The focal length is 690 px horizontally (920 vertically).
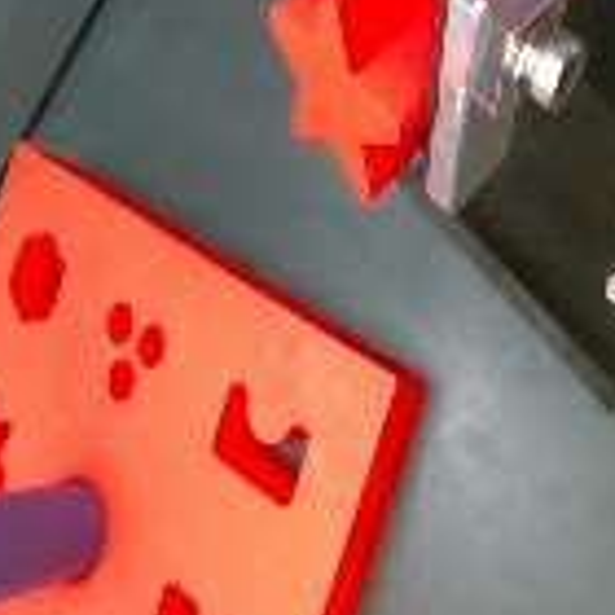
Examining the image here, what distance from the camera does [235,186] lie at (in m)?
0.368

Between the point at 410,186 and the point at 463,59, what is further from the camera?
the point at 410,186

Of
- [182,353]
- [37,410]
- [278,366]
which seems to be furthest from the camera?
[37,410]

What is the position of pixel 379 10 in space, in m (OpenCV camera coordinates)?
(0.014, -0.043, 0.130)

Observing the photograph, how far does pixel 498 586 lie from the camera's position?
30.0 centimetres

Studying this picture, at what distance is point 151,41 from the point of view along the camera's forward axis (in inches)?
15.68

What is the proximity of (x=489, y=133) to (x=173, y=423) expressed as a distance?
0.720 ft

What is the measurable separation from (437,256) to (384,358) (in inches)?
1.77

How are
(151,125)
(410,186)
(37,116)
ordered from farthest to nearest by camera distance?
(37,116)
(151,125)
(410,186)

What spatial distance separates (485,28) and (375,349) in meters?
0.224

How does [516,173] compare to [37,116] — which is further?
[37,116]

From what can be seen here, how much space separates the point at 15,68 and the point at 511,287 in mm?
313

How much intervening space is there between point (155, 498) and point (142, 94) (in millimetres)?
179

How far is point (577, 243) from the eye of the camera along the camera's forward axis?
288mm

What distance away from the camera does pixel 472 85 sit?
0.113m

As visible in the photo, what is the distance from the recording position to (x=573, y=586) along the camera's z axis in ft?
0.942

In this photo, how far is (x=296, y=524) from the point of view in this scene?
28.8 cm

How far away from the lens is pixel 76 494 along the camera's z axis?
0.320 meters

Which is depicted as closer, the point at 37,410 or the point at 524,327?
the point at 524,327

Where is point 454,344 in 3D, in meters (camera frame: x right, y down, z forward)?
(0.068, 0.012, 0.314)

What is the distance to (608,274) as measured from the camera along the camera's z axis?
282mm

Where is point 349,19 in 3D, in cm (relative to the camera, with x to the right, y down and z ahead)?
(0.8, -4.0, 12.5)

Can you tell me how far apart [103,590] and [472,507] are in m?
0.169
